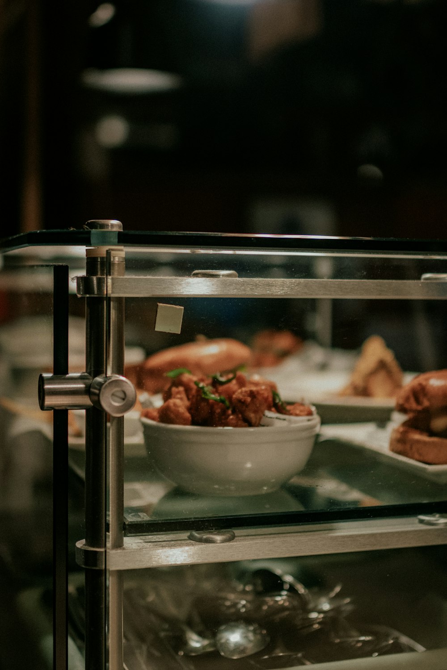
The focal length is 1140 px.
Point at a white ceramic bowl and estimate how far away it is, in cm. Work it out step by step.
Location: (228, 456)
Endpoints: (148, 456), (309, 455)
Apparent span = √((309 − 148)² + (456 − 455)²) = 161 px
Real span ≈ 14.7 cm
Depth = focal length × real span ÷ apparent span = 1140 × 14.7 ÷ 161 = 104.1 cm
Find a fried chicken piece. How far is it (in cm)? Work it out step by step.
Location: (252, 403)
Endpoints: (240, 415), (268, 387)
Apparent span = √((268 − 240)² + (415 − 387)²) = 40 px
Real span ≈ 3.8 cm
Depth = focal length × real span ÷ apparent span = 1140 × 3.8 ÷ 40 = 108.3 cm
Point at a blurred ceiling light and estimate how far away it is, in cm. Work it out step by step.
Location: (131, 80)
Endpoints: (82, 78), (181, 81)
Apparent span = √((181 − 82)² + (81 − 78)²) = 99 px
Real span ≈ 33.8 cm
Depth = focal length × real span ÷ apparent span = 1140 × 33.8 ÷ 99 = 389.2 cm
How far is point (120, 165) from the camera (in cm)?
402.9
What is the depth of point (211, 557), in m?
1.018
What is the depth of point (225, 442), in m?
1.031
